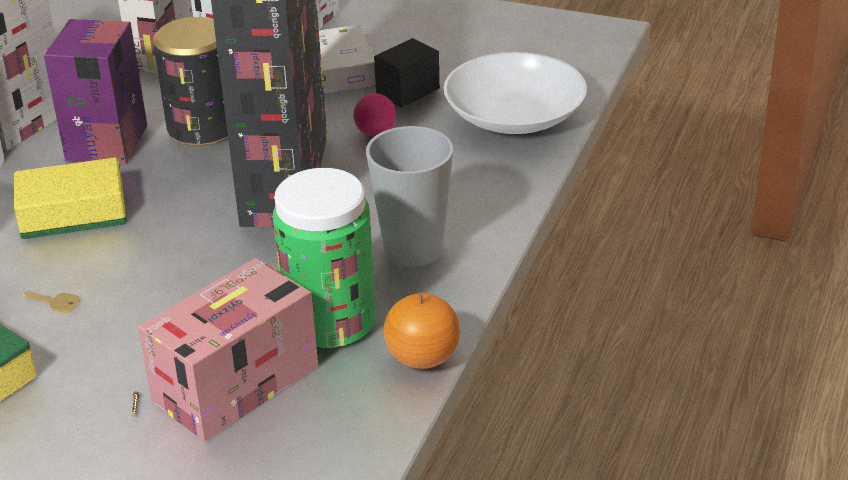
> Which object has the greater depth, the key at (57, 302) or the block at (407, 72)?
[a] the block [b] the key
[a] the block
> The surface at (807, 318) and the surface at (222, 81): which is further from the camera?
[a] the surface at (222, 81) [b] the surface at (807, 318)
[b] the surface at (807, 318)
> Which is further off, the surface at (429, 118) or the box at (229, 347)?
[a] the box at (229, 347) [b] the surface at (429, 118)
[b] the surface at (429, 118)
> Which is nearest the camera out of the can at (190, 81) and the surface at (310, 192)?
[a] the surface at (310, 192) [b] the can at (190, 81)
[a] the surface at (310, 192)
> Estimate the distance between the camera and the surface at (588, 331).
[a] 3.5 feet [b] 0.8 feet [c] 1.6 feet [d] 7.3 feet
[d] 7.3 feet
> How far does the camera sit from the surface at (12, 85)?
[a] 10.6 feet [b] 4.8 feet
[b] 4.8 feet
